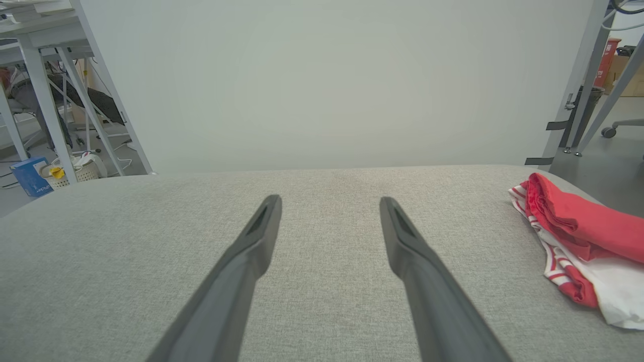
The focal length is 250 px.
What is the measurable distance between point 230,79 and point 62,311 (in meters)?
0.503

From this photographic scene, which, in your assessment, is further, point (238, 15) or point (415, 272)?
point (238, 15)

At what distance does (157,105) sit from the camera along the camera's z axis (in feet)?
2.033

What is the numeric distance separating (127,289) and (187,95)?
0.493 meters

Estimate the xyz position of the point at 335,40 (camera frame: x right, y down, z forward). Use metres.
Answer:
(0.030, -0.294, 0.520)

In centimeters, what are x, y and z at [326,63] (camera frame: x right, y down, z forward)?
(1.2, -25.5, 54.2)

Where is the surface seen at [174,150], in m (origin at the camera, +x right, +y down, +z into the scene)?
(-0.400, -0.081, 0.672)

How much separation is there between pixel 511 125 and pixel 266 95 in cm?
57.8

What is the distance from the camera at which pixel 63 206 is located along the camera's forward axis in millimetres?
411

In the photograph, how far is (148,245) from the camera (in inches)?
11.97

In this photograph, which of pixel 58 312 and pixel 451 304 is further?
pixel 58 312

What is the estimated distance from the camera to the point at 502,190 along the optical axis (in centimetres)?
36.0

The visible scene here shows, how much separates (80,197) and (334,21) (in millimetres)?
590

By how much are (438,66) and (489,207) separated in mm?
349

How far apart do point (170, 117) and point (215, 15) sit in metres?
0.273

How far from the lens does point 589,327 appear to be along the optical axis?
18.1 cm

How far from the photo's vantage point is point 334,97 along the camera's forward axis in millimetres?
573

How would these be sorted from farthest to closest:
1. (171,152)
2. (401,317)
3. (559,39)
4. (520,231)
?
(171,152) > (559,39) > (520,231) > (401,317)

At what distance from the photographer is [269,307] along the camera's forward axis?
0.723ft

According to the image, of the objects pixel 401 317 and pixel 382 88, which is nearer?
pixel 401 317

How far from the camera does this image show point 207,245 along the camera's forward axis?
0.962 ft

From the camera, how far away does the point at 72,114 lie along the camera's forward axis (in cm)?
188.8

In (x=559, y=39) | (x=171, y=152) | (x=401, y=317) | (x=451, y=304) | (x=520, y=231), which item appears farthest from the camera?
(x=171, y=152)
